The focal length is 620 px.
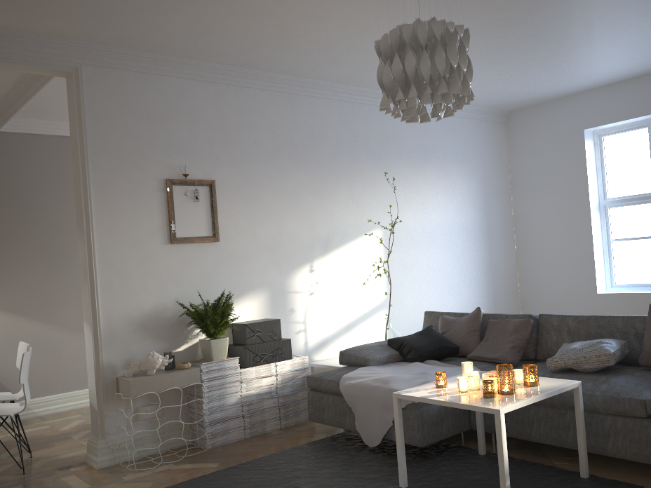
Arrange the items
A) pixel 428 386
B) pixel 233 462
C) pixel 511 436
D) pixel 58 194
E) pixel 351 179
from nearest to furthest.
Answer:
pixel 428 386
pixel 511 436
pixel 233 462
pixel 351 179
pixel 58 194

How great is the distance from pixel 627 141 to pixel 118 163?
5026mm

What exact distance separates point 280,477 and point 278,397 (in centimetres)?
113

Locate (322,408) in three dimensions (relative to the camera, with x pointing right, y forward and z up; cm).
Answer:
(-2, 432, -115)

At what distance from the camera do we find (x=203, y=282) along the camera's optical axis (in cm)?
463

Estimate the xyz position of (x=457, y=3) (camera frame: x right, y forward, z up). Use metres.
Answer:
(0.83, 3.94, 1.52)

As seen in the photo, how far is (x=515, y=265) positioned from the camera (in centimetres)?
717

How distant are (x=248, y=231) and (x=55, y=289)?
2.33 metres

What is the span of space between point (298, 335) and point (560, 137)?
12.1ft

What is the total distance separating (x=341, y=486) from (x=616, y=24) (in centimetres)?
375

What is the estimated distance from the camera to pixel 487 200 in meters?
6.91

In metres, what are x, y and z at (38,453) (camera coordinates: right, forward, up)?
(-2.09, 4.50, -1.52)

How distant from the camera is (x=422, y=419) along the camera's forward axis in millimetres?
3662

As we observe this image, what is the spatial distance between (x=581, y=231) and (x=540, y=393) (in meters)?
4.01

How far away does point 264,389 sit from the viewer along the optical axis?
4599 mm

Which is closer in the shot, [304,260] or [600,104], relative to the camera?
[304,260]

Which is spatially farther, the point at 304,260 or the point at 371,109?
the point at 371,109

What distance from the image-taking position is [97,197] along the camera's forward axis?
418 cm

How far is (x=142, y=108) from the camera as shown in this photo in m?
4.43

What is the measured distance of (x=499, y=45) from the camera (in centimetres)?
481

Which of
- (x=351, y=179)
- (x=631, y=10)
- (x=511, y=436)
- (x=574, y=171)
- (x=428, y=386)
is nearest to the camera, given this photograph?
(x=428, y=386)

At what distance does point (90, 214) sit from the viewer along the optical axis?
4.13m
